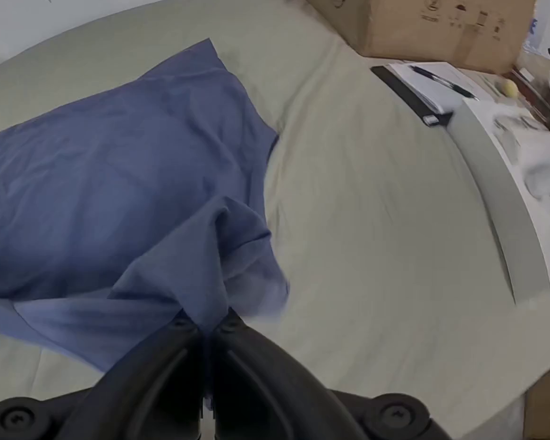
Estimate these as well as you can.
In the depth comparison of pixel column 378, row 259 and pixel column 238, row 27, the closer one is pixel column 378, row 259.
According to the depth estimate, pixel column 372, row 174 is 32 centimeters from the camera.
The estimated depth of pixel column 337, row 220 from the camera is 29 centimeters.
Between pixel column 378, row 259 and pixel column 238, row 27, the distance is 56 centimeters.
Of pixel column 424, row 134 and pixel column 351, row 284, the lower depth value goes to pixel column 351, row 284.
